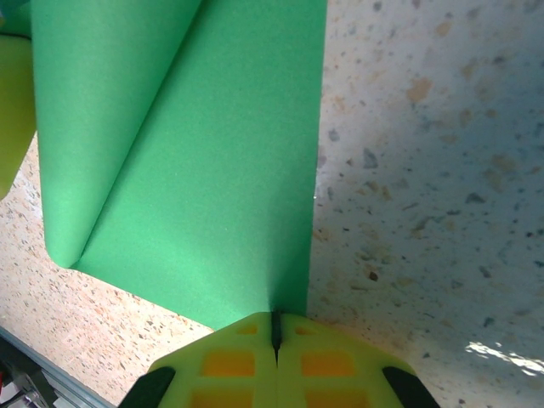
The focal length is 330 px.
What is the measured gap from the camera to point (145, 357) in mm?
158

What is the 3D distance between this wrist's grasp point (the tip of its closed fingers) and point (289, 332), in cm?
1.7

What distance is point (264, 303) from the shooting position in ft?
0.30

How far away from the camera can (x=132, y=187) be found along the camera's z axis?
9.7 centimetres

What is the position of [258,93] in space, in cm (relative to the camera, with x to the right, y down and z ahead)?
(-0.3, -2.2, 6.4)

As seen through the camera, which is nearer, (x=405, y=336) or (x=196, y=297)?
(x=405, y=336)

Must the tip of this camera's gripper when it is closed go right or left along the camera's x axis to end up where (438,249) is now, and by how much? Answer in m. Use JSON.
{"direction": "right", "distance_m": 0.029}

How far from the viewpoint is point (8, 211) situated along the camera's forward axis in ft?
0.54

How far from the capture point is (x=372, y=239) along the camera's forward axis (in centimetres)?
6.6

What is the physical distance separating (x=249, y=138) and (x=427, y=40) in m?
0.04

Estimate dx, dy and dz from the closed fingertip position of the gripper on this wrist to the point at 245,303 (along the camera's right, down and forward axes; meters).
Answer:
(-0.010, -0.007, 0.004)

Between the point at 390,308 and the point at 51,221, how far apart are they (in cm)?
10.6

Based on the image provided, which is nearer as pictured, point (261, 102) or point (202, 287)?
point (261, 102)

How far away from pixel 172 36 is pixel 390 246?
0.06 m

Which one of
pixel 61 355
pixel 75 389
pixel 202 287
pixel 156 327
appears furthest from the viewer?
pixel 75 389

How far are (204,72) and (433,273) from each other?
0.06 meters

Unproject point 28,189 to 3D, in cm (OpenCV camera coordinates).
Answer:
(-10.4, -0.7, 14.0)

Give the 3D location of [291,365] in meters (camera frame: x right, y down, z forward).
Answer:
(0.003, 0.030, 0.064)

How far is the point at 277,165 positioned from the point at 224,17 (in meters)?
0.03

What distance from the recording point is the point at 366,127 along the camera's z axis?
57mm

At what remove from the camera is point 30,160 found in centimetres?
12.6

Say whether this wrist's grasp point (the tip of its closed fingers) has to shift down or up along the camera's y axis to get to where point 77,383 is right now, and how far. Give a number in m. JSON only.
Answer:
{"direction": "down", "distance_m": 0.103}

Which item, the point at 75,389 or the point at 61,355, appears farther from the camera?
the point at 75,389

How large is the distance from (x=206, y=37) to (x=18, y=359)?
0.38 m

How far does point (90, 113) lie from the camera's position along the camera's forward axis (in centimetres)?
7.3

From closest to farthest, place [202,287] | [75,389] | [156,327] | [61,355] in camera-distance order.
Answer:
[202,287]
[156,327]
[61,355]
[75,389]

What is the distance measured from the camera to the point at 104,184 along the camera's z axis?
0.10 metres
